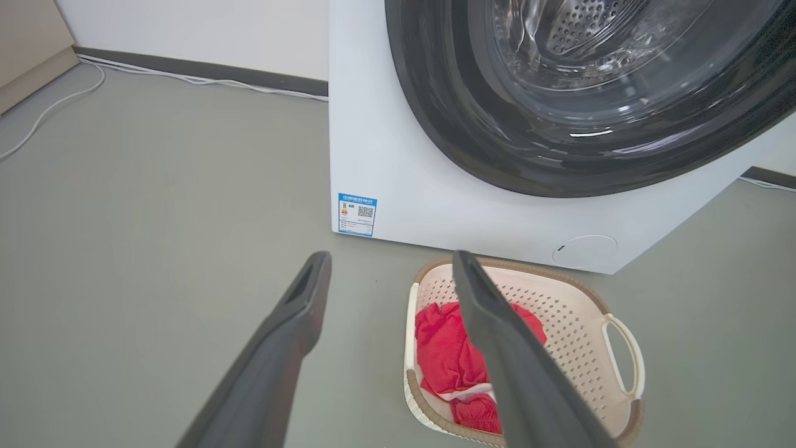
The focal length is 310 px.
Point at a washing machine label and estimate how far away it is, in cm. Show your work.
Pixel: (355, 206)
Edge pixels: (339, 213), (374, 217)
Size in the image = √((374 - 339)² + (217 - 213)²) = 35 px
Real size ≈ 6.7 cm
Distance from the camera = focal length · real size / size in the image = 310 · 6.7 / 35 = 59.3 cm
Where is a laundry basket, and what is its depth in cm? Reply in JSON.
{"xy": [564, 303], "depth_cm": 49.5}
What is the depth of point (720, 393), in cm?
53.2
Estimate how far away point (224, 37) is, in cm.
84.2
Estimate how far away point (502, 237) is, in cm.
58.9
